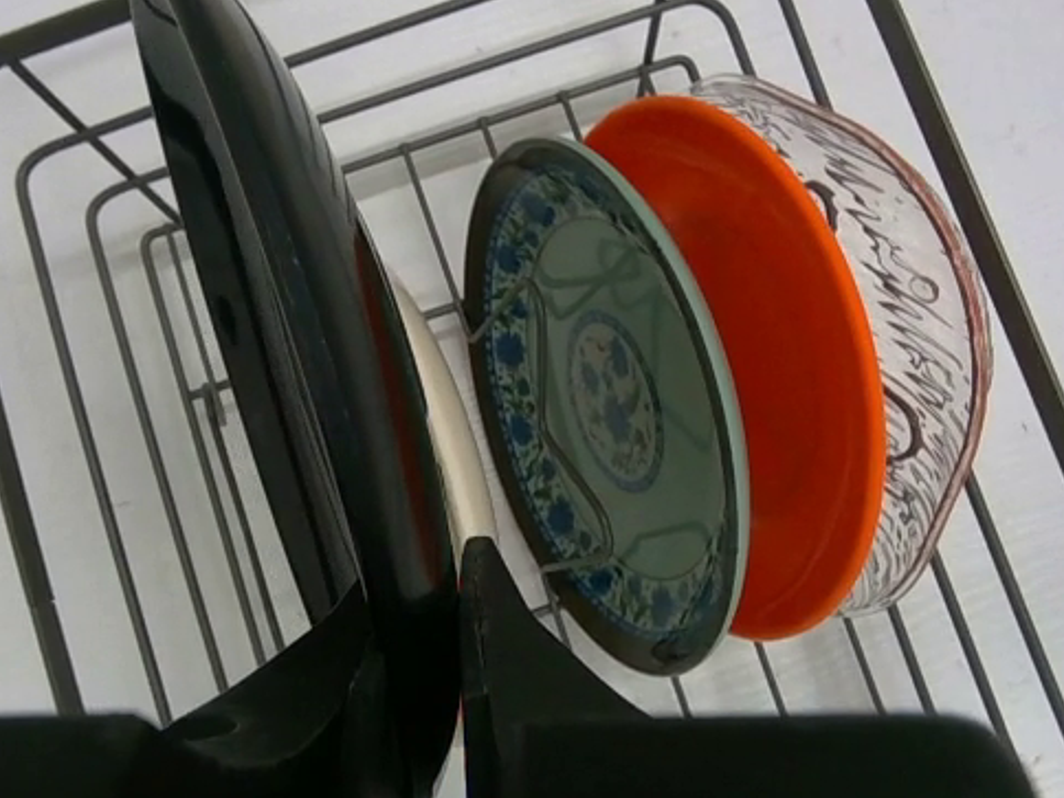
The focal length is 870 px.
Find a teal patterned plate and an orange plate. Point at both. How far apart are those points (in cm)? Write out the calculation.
Teal patterned plate: pixel (612, 418), depth ≈ 25.0 cm
Orange plate: pixel (748, 229), depth ≈ 20.1 cm
Difference across the image ≈ 4.9 cm
Depth difference = 25.0 - 20.1 = 4.9 cm
Straight-line distance = √(difference across the image² + depth difference²) = √(4.9² + 4.9²) = 6.9 cm
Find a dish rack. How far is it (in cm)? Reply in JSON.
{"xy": [152, 570], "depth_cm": 32.3}
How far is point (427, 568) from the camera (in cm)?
11.0
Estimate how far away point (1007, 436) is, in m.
0.313
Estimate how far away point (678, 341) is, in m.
0.195
